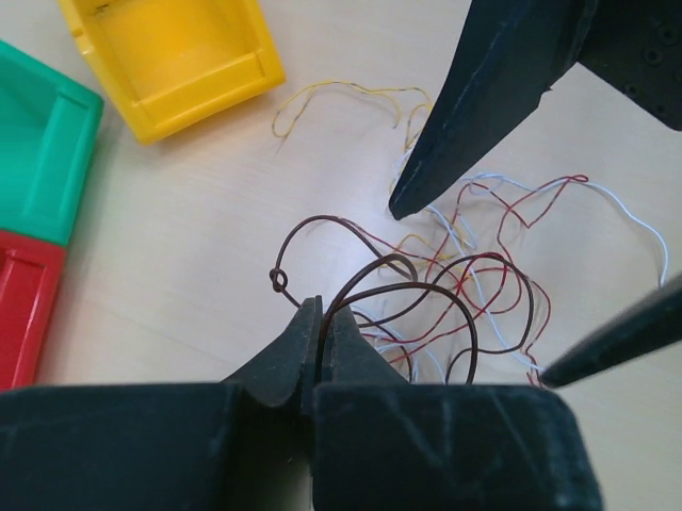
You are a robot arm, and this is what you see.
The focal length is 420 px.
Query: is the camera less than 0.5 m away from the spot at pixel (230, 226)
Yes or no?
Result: yes
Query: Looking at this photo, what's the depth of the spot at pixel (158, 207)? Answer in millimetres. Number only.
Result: 309
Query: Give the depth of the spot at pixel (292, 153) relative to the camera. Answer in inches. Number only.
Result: 12.8
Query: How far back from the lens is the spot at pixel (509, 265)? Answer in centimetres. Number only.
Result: 29.5
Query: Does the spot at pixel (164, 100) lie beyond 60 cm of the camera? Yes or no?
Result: no
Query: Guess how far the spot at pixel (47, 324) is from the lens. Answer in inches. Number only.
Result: 11.0
